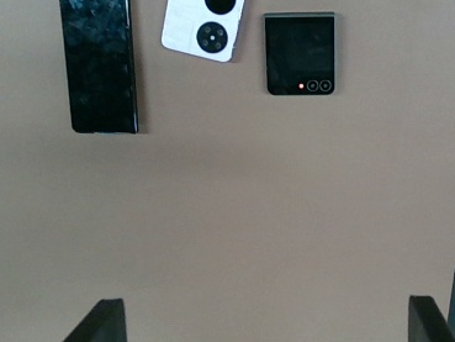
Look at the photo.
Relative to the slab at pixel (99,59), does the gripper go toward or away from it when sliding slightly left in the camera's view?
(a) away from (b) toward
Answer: b
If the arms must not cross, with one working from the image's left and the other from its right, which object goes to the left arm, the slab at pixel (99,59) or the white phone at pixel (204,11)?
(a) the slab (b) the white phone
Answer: a
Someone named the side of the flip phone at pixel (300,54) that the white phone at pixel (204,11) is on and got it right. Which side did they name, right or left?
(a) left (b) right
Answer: a
